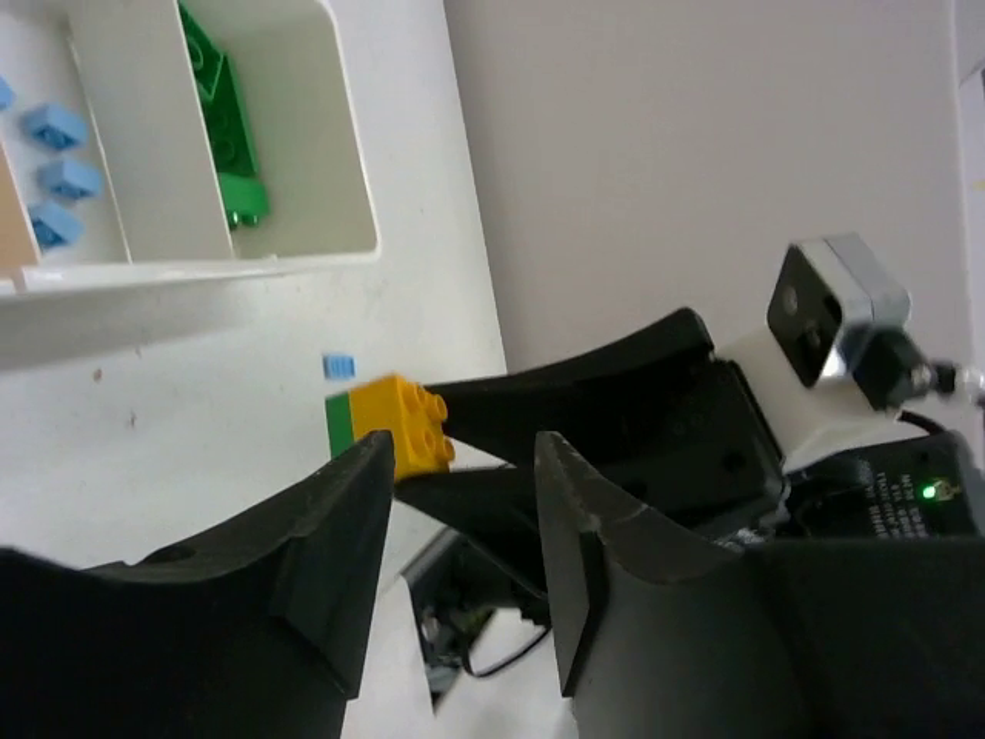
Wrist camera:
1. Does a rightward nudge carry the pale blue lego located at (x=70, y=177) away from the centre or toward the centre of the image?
toward the centre
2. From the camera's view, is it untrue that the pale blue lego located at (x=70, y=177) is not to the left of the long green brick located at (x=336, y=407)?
yes
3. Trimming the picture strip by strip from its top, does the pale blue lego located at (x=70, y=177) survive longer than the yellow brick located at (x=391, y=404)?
no
